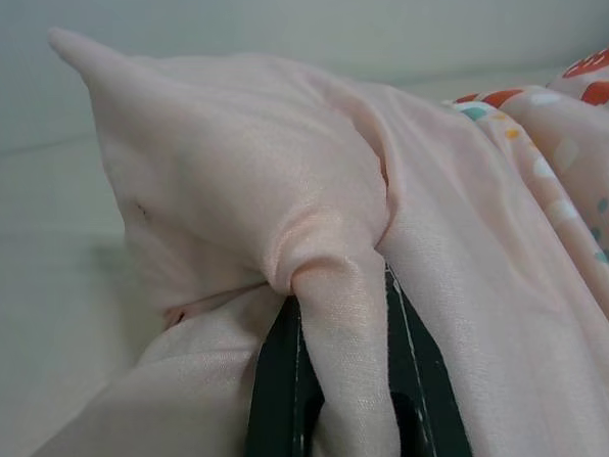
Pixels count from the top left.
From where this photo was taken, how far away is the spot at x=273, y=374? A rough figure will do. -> 0.07 m.
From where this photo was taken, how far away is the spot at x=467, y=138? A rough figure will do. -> 0.15 m.
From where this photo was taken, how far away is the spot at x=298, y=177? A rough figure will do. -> 0.09 m.
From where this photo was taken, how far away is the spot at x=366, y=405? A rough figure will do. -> 0.06 m.
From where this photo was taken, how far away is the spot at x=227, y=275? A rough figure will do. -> 0.11 m.
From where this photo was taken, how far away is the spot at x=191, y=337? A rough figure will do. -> 0.11 m.
